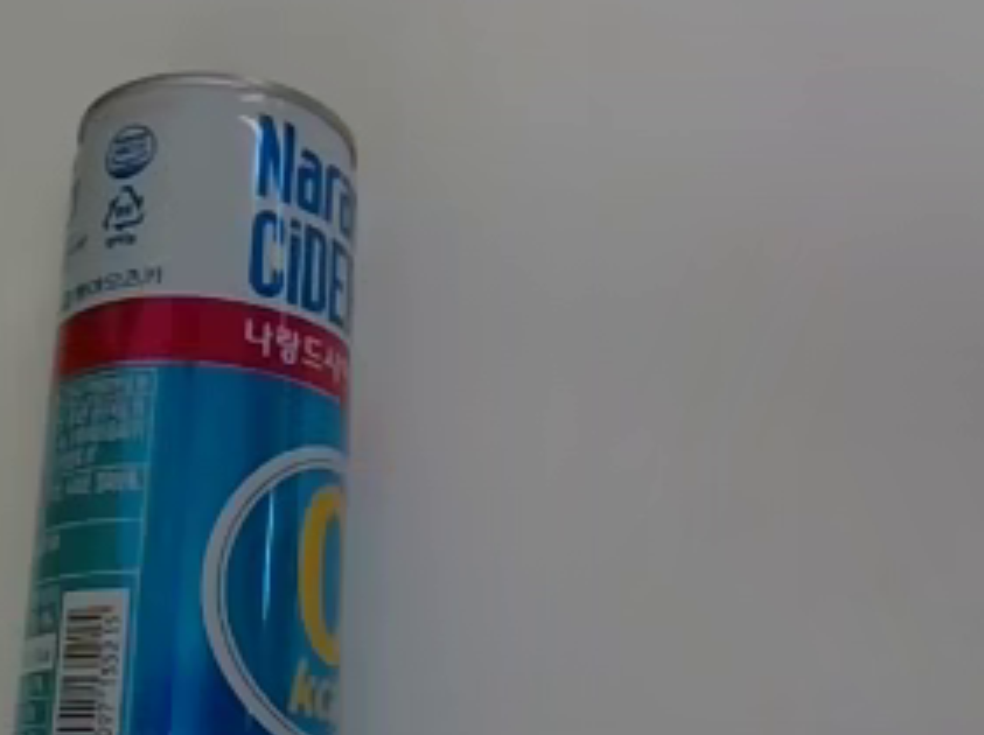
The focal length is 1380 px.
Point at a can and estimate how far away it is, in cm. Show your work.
Pixel: (197, 474)
Edge pixels: (44, 469), (343, 500)
Size in pixels = sqrt((343 - 44)^2 + (500 - 469)^2) = 301 px
Real size ≈ 4.9 cm
Depth = focal length * real size / size in pixels = 1380 * 4.9 / 301 = 22.5 cm
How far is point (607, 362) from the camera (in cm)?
25.4
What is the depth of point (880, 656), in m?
0.228
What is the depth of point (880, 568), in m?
0.232
